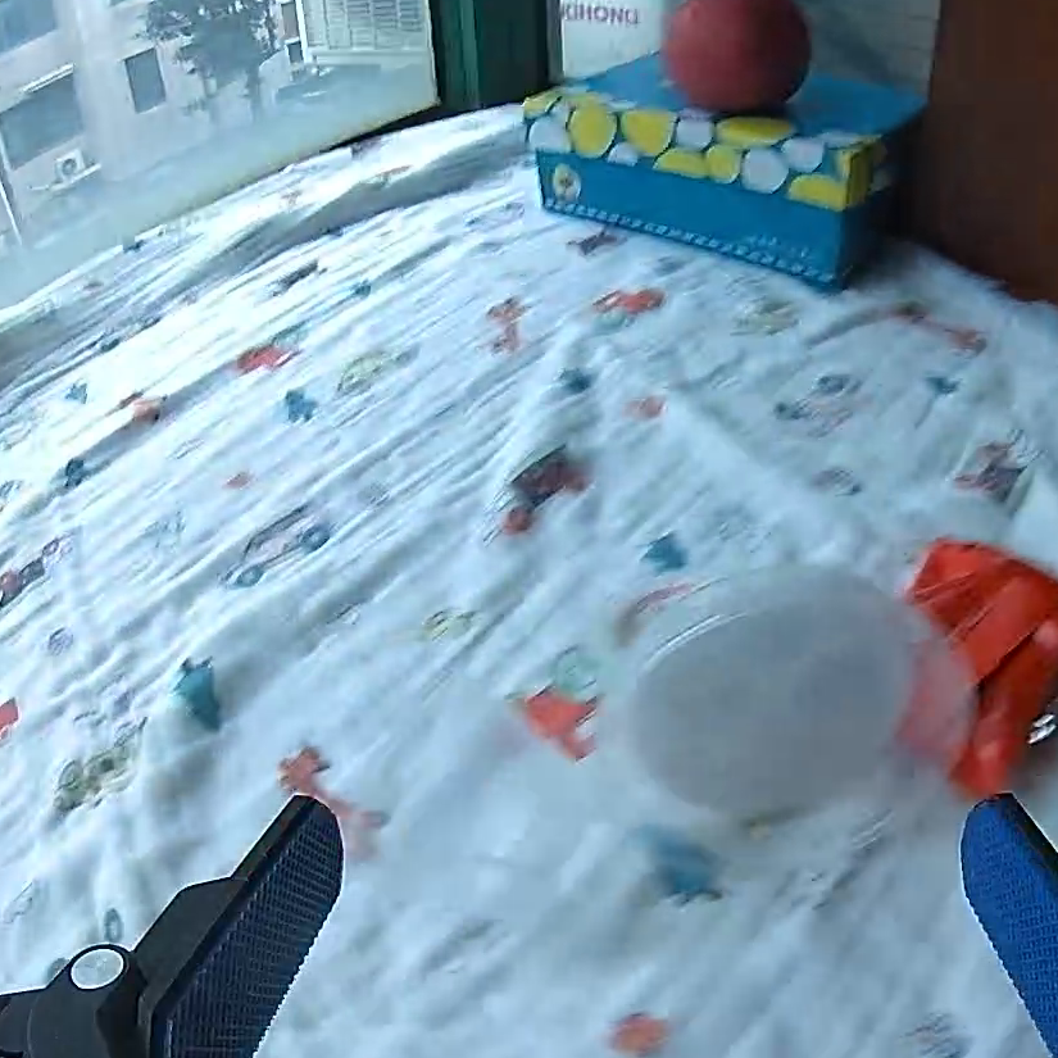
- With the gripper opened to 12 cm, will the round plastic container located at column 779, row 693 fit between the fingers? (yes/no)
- yes
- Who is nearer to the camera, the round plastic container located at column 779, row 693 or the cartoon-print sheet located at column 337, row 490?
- Depth-wise, of the round plastic container located at column 779, row 693 and the cartoon-print sheet located at column 337, row 490, the nearer is the round plastic container.
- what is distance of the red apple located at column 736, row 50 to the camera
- The red apple located at column 736, row 50 has a depth from the camera of 35.3 cm.
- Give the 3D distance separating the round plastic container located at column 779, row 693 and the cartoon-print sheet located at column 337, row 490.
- The distance separating the round plastic container located at column 779, row 693 and the cartoon-print sheet located at column 337, row 490 is roughly 21.4 cm.
